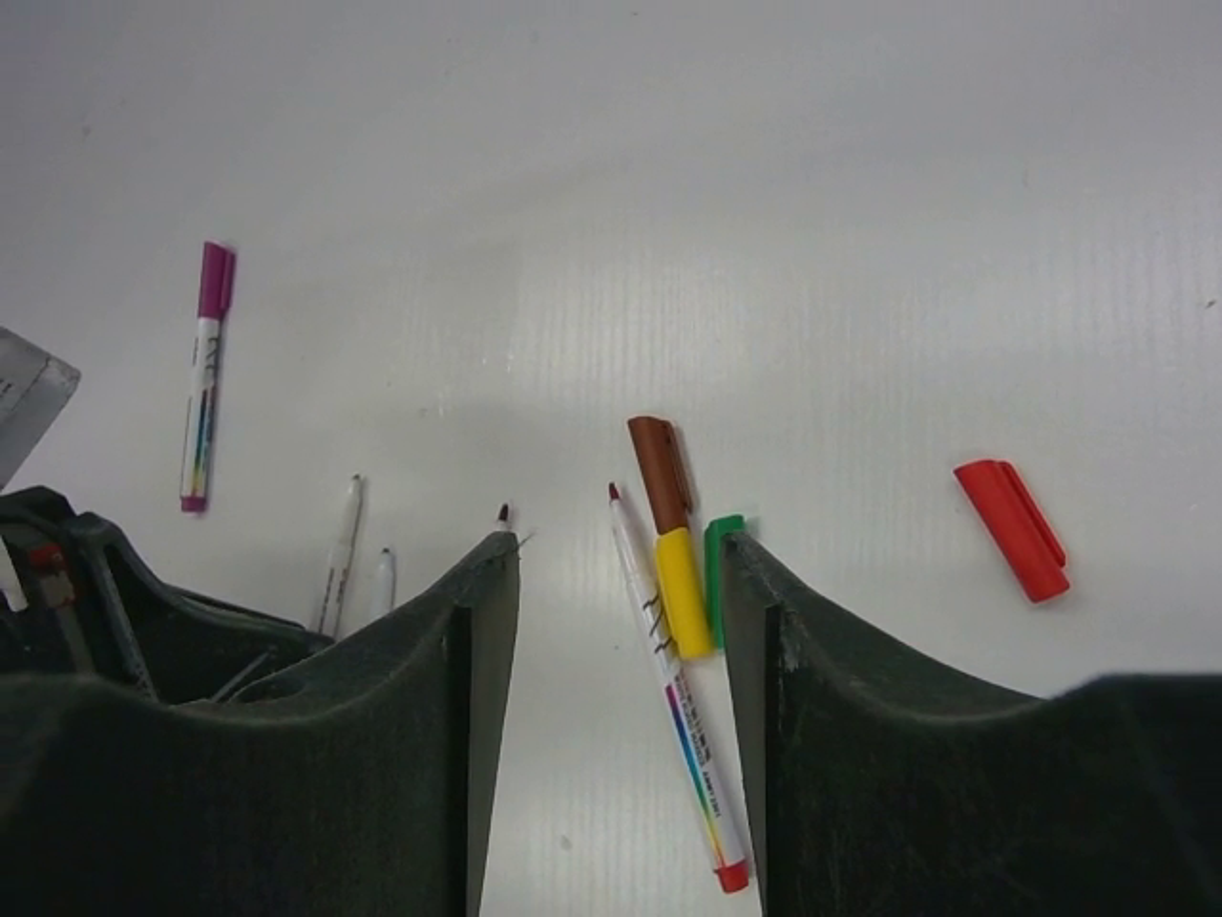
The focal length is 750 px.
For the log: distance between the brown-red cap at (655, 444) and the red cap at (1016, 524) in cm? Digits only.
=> 11.2
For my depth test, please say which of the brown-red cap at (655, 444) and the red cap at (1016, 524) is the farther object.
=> brown-red cap
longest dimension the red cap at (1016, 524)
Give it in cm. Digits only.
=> 4.1
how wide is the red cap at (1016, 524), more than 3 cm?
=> no
